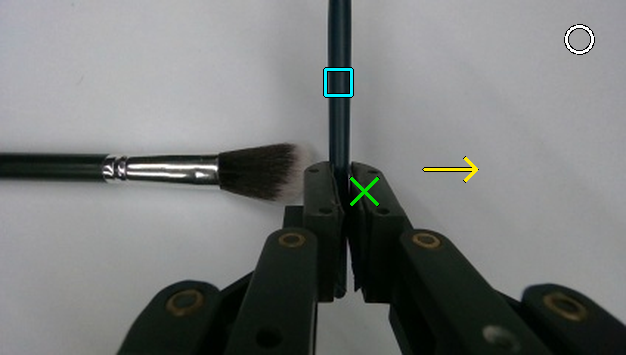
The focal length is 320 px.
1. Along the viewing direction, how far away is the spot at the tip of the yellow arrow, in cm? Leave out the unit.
14.2
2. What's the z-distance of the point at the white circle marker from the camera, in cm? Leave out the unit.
15.1
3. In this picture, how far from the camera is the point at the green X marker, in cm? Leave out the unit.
8.6
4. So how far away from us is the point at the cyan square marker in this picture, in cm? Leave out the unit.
9.0
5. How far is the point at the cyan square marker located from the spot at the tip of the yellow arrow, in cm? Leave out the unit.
8.7
